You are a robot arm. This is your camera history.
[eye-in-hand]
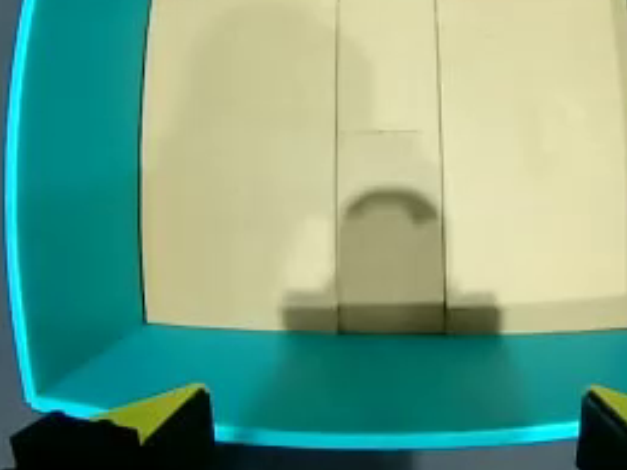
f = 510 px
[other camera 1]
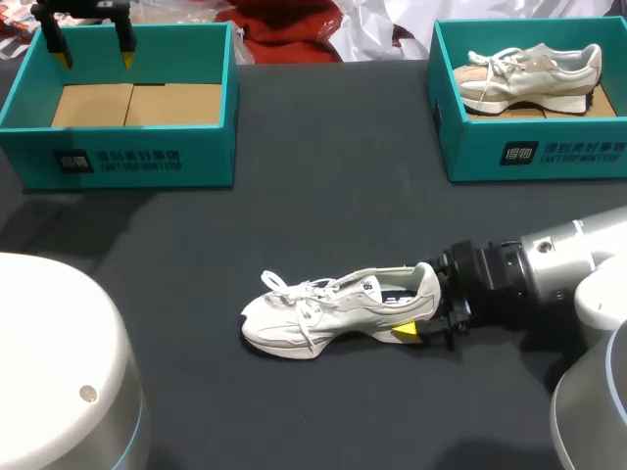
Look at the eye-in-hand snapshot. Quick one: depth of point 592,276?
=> roughly 30.3 centimeters
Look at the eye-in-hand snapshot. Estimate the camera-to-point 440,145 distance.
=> roughly 31.7 centimeters
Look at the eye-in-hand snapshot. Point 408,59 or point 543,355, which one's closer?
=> point 543,355
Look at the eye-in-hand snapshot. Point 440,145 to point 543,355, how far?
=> roughly 14.7 centimeters
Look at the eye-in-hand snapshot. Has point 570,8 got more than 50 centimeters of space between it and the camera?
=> no
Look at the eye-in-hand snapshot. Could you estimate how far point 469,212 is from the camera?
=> roughly 31.6 centimeters
